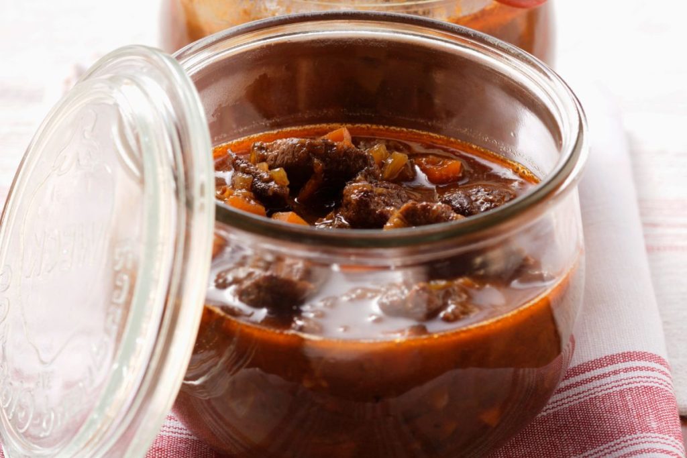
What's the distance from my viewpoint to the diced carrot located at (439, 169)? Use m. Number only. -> 0.406
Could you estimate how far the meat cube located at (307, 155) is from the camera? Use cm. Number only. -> 39.0
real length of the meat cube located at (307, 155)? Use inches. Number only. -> 1.3
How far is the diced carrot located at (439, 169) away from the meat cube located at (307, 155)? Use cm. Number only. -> 4.0
